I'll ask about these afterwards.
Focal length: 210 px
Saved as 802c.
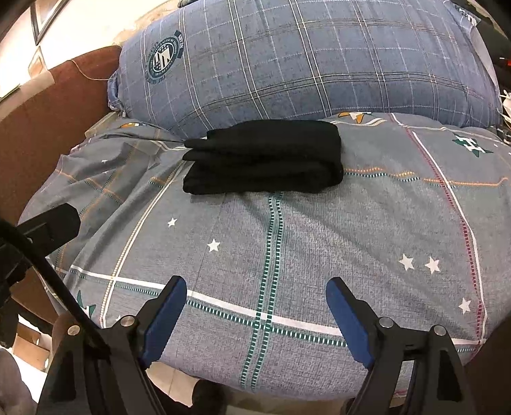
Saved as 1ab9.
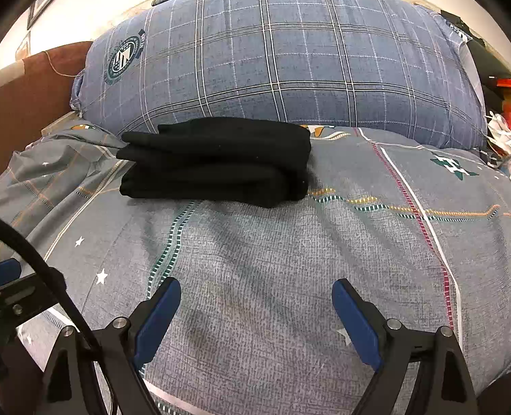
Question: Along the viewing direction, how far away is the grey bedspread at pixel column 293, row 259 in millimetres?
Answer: roughly 145 mm

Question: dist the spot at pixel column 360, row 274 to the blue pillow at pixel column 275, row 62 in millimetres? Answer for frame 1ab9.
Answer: roughly 429 mm

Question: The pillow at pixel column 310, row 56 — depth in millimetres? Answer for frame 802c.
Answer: roughly 389 mm

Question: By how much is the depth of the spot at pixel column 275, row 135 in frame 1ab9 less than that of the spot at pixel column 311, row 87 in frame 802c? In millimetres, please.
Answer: 223 mm

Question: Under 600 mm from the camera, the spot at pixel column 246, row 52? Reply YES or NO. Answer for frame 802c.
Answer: YES

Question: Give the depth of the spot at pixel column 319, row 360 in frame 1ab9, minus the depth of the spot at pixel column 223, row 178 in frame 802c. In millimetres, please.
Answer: -178 mm

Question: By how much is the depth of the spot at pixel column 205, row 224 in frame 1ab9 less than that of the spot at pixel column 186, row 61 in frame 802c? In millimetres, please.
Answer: 277 mm

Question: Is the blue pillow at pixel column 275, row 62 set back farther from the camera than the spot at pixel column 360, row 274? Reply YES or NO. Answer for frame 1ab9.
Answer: YES

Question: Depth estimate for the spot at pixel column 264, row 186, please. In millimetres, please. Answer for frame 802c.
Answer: roughly 257 mm

